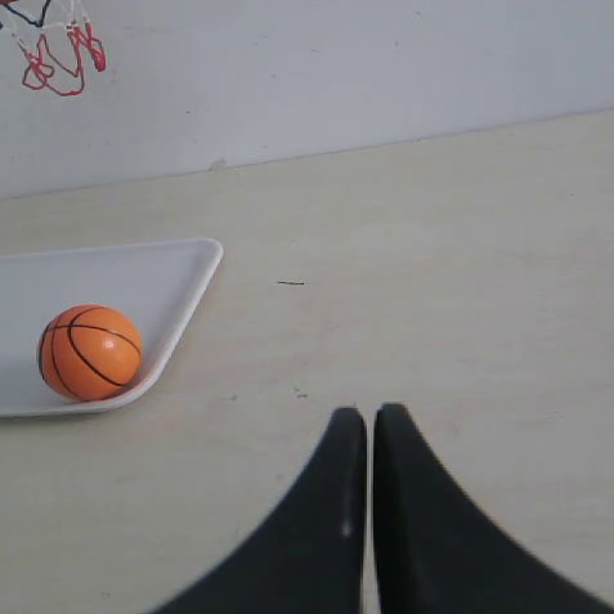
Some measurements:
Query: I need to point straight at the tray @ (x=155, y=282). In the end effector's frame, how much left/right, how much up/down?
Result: left by 168 mm, down by 107 mm
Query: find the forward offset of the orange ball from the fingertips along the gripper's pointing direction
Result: 238 mm
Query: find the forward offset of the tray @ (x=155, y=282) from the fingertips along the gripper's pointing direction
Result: 383 mm
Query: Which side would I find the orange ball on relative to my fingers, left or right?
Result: left
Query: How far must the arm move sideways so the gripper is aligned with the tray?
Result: left by 168 mm
